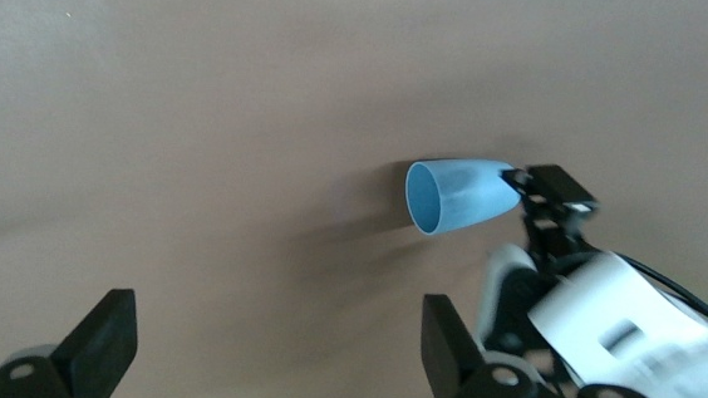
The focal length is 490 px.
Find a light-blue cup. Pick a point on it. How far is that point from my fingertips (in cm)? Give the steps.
Where the fingertips would meet: at (279, 321), depth ≈ 16.4 cm
Light-blue cup: at (452, 193), depth ≈ 49.3 cm
Ahead = object depth − fingertip depth = 49.3 − 16.4 = 32.9 cm
Right of the fingertips ≈ 15.5 cm
Down from the fingertips ≈ -0.5 cm
Total distance = √(ahead² + right² + down²) = √(32.9² + 15.5² + (-0.5)²) = 36.4 cm
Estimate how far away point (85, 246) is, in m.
0.50
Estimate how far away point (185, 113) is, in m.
0.49
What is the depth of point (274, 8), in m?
0.48
